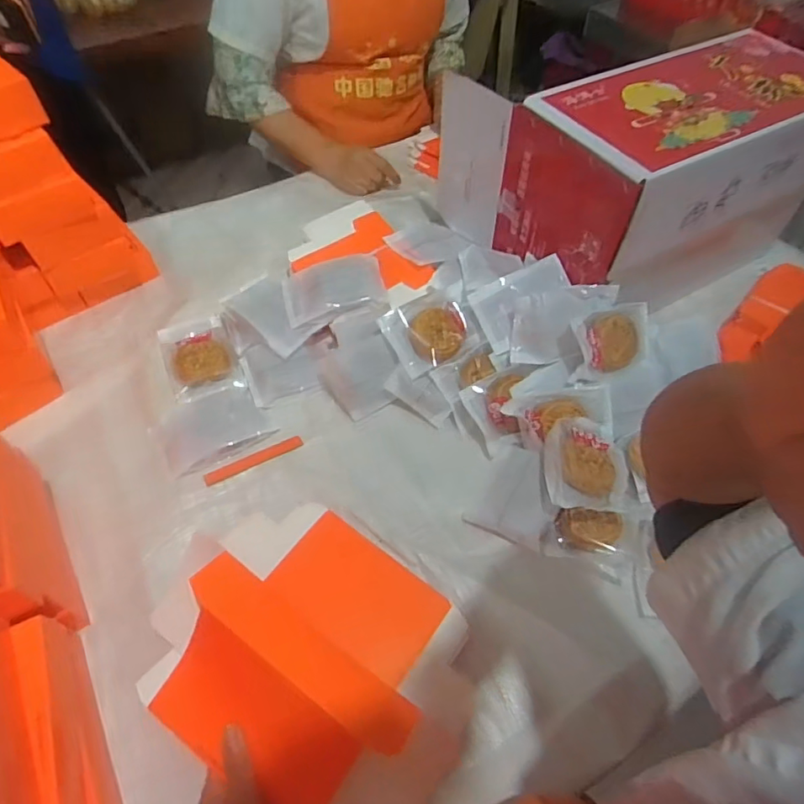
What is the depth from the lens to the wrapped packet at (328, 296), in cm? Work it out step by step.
Edge pixels: (285, 306), (381, 277)
Physical span across the line of sight ≈ 13.5 cm
Span in the image = √((381 - 285)² + (306 - 277)²) = 100 px
Focal length ≈ 540 px
Distance = focal length · physical span / span in the image = 540 · 13.5 / 100 = 72.9 cm
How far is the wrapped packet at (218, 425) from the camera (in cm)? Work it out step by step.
Edge pixels: (166, 457), (265, 413)
Physical span across the line of sight ≈ 12.8 cm
Span in the image = √((265 - 166)² + (457 - 413)²) = 108 px
Distance = focal length · physical span / span in the image = 540 · 12.8 / 108 = 64.0 cm
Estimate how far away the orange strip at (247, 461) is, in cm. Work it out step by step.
Edge pixels: (204, 482), (301, 439)
Physical span across the line of sight ≈ 12.6 cm
Span in the image = √((301 - 204)² + (482 - 439)²) = 106 px
Distance = focal length · physical span / span in the image = 540 · 12.6 / 106 = 64.2 cm
